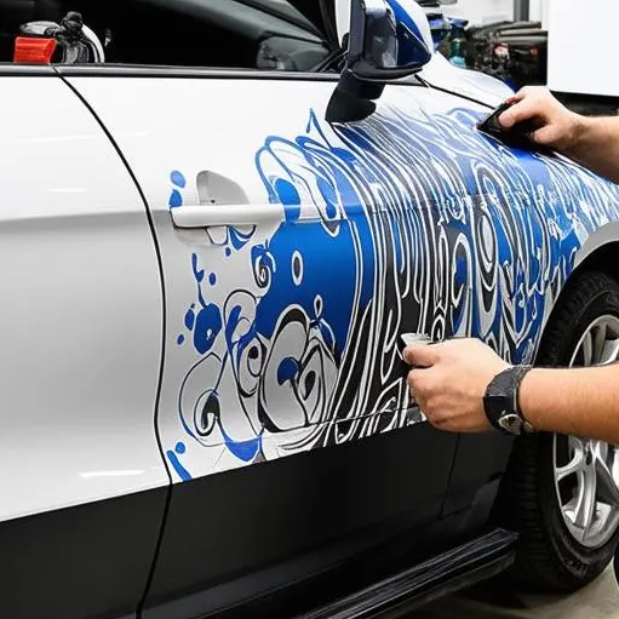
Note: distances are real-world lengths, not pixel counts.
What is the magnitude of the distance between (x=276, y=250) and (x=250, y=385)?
182 mm

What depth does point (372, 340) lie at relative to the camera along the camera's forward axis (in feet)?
7.31

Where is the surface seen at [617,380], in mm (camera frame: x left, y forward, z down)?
(-379, 1894, 88)

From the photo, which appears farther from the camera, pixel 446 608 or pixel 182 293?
pixel 446 608

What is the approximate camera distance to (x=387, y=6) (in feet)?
7.08

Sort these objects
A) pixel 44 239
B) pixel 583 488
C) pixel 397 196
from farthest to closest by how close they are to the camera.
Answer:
pixel 583 488 > pixel 397 196 > pixel 44 239

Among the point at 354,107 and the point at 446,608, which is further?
the point at 446,608

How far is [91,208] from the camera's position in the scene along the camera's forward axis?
1829 mm

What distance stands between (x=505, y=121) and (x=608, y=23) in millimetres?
4075

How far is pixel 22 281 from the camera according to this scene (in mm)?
1762

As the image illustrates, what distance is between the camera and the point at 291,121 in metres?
2.17

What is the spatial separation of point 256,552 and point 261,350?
0.29m

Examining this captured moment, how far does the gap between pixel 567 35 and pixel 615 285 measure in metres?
3.79

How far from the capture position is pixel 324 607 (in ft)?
7.65

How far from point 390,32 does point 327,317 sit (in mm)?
410

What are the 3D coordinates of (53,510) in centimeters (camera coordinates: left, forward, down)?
(30, 184, 23)

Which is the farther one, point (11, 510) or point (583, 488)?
point (583, 488)

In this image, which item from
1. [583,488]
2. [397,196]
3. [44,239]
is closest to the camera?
[44,239]

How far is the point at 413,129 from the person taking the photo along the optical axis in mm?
2405

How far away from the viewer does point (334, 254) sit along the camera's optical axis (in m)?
2.13

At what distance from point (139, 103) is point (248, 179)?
174mm

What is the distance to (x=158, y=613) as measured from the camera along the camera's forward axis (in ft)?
6.70

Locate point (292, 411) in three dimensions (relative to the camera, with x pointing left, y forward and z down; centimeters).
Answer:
(2, 213, 14)
